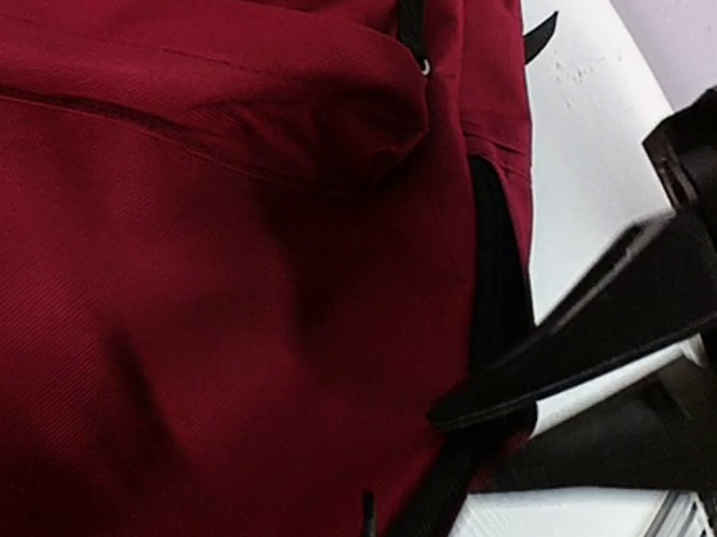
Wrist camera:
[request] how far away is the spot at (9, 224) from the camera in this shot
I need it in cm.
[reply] 13.6 cm
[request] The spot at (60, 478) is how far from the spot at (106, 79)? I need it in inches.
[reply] 4.5 in
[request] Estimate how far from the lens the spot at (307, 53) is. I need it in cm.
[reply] 16.4 cm
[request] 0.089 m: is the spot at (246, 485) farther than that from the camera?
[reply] yes
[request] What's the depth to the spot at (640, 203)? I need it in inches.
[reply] 15.3 in
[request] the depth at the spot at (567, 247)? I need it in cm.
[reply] 32.9 cm
